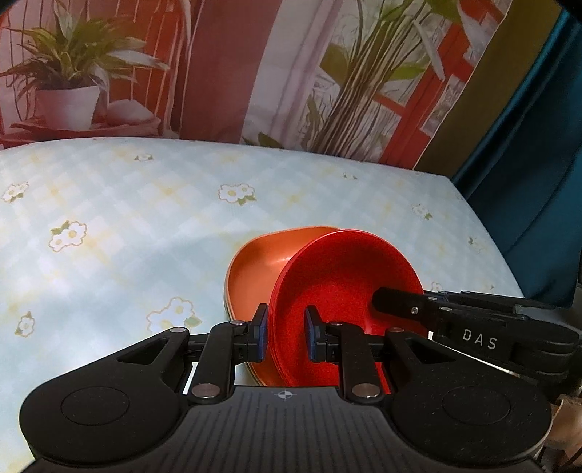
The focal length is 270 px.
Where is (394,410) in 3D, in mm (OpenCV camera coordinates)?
(25, 37, 50)

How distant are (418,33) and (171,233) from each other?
47.2cm

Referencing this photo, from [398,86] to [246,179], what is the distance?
319 mm

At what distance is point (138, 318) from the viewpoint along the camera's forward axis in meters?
0.191

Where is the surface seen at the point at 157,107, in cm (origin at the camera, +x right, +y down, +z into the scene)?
(-20.8, -22.3, 36.8)

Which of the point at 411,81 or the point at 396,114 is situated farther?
the point at 396,114

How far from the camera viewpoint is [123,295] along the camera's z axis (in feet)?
0.648

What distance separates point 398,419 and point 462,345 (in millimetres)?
109

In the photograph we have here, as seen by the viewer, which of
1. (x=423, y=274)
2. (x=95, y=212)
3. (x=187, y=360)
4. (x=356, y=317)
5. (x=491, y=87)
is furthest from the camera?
(x=491, y=87)

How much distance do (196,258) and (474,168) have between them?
72.8 cm

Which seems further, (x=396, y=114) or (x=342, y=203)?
(x=396, y=114)

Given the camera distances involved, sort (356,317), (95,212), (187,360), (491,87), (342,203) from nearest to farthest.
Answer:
(187,360) → (356,317) → (95,212) → (342,203) → (491,87)

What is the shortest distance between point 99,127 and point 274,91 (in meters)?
0.303

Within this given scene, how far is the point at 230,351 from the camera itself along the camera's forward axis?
3.20 inches

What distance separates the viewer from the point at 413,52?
336 mm

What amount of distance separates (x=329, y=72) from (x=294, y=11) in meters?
0.119

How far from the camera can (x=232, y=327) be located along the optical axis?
10.1 cm

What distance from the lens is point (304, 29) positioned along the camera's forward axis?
1.000ft

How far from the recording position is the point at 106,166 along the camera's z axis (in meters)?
0.278

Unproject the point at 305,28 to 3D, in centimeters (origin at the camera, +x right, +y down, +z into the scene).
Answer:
(2.8, -31.4, 30.4)

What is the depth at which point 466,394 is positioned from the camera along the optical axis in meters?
0.049

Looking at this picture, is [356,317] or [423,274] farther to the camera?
[423,274]

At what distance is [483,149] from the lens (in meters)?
0.563
